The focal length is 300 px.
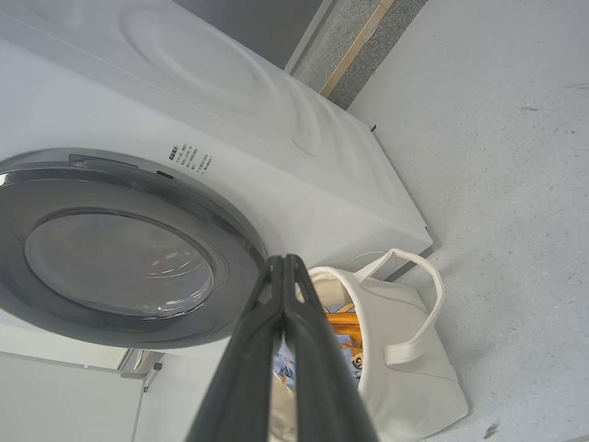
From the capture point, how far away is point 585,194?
0.413m

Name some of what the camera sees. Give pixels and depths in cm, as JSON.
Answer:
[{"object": "basket", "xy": [409, 368], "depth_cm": 38.6}]

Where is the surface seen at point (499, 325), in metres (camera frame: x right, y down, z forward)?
(0.303, 0.154, 0.449)

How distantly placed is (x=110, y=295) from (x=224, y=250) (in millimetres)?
317

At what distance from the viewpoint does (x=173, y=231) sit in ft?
1.390

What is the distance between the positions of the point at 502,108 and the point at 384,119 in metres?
0.324

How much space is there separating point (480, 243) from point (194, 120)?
0.489m

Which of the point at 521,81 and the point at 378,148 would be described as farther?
the point at 378,148

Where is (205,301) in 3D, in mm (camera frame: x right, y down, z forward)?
(-172, 154, 567)

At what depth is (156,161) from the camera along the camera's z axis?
0.360 meters

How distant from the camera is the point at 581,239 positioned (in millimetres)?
401

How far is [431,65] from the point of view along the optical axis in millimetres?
764

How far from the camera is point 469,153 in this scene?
0.592 metres

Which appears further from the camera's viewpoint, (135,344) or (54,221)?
(135,344)

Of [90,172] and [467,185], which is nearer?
[90,172]

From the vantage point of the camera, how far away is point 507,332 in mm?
437

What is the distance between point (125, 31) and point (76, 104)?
0.537 feet

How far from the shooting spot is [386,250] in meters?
0.544
